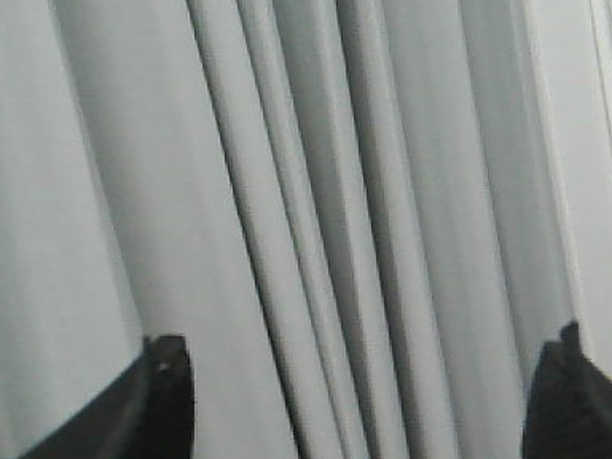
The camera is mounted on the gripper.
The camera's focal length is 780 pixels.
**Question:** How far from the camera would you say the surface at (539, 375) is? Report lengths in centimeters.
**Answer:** 10.6 cm

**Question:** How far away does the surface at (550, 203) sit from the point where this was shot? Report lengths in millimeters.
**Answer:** 989 mm

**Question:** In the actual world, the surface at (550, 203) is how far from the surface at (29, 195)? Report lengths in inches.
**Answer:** 25.4 in

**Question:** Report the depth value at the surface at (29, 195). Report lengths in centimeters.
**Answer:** 60.1 cm

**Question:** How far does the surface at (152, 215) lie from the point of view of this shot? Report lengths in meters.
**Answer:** 0.691 m

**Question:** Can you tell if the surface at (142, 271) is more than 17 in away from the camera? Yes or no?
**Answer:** Yes

